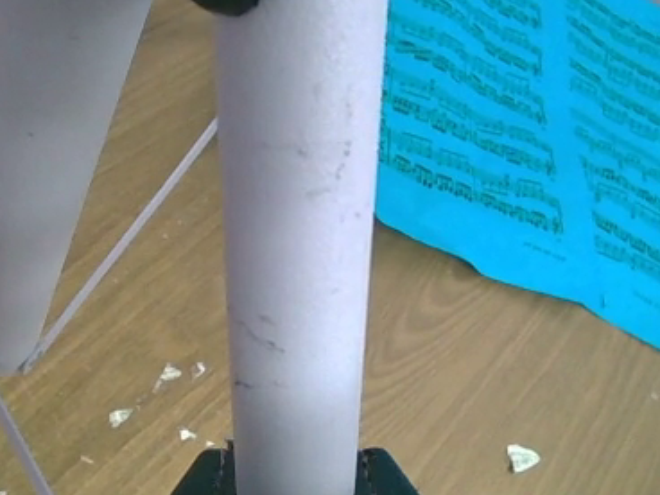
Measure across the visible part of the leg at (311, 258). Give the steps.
True span ≈ 1.3 cm
Edges: (226, 253), (369, 263)
Span in the image = √((369 − 226)² + (263 − 253)²) = 143 px
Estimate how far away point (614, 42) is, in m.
0.490
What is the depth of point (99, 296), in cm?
27.2
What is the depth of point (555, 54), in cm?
45.0
